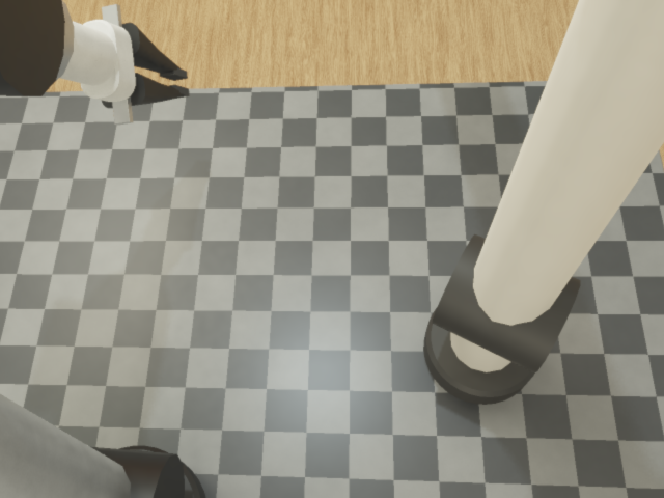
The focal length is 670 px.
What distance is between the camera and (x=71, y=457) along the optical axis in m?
0.356

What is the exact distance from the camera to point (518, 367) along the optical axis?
589mm

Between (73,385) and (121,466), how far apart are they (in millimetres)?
197

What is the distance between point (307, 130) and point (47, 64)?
1.288 feet

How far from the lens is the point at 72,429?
2.008ft

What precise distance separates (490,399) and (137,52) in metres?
0.417

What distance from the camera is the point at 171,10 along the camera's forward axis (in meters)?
2.028

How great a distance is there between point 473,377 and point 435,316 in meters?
0.106

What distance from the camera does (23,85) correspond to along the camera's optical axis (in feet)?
1.174

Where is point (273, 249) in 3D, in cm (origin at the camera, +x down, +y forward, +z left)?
(0.0, 68.6, 6.0)

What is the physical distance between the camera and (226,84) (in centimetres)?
189.4

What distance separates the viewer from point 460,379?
0.586 meters

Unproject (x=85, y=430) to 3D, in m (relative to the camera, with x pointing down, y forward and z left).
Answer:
(0.169, 0.611, 0.229)

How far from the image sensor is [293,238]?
69.1 cm

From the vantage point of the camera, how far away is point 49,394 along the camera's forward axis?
2.057 ft

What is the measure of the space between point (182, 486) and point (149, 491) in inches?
2.83

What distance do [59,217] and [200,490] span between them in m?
0.336

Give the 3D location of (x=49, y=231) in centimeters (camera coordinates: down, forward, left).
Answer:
(-1.8, 70.5, 30.4)
